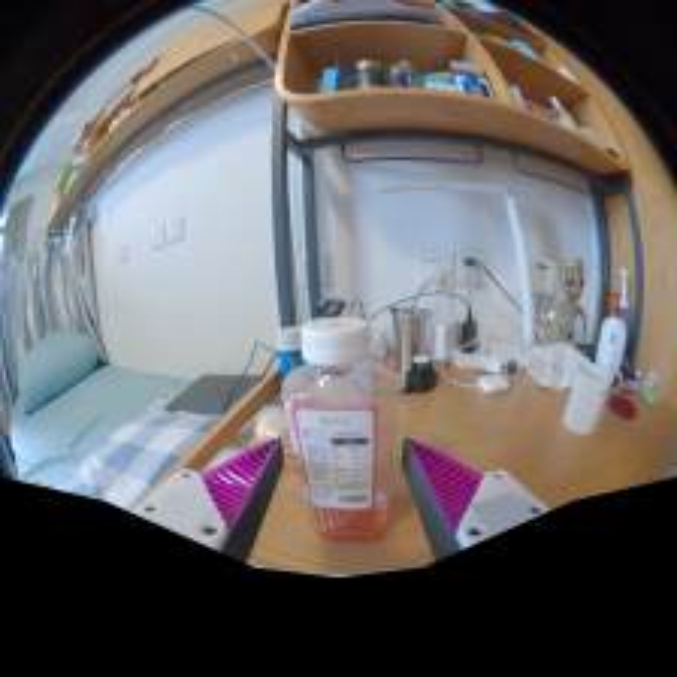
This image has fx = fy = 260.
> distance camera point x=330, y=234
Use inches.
23.8in
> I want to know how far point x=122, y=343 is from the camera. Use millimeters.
898mm
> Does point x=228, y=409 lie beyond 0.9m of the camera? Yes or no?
No
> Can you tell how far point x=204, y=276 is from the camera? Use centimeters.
71.2cm
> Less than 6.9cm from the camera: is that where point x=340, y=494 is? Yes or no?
No
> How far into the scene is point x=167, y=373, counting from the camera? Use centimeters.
85.1cm
